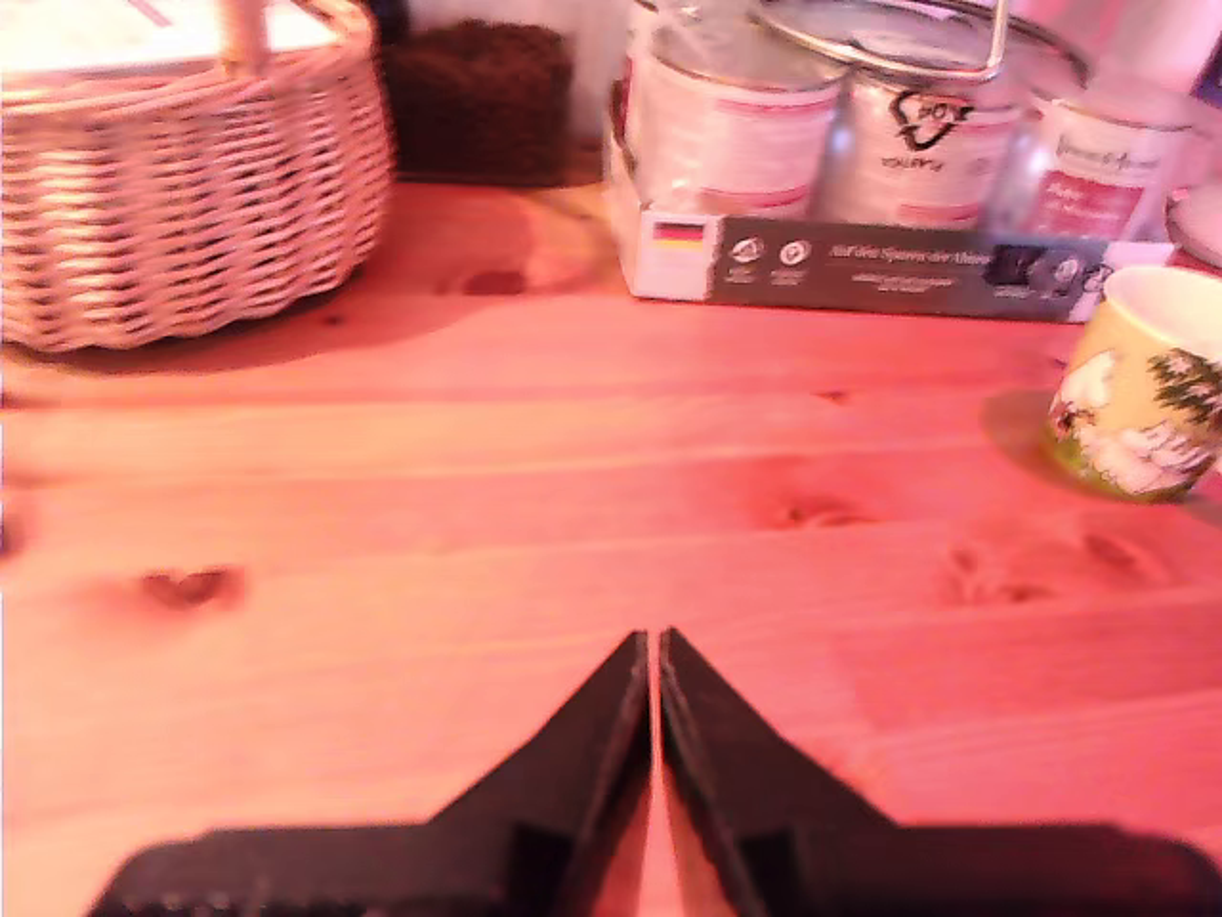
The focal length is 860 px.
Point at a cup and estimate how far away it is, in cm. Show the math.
Position in the image: (1138, 383)
Edge pixels: (1133, 266), (1133, 499)
Apparent span = 499 - 266 = 233 px
Real span ≈ 10.6 cm
Depth = focal length · real span / apparent span = 860 · 10.6 / 233 = 39.1 cm
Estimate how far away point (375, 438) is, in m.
0.367
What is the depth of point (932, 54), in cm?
46.1
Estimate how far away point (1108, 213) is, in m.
0.471
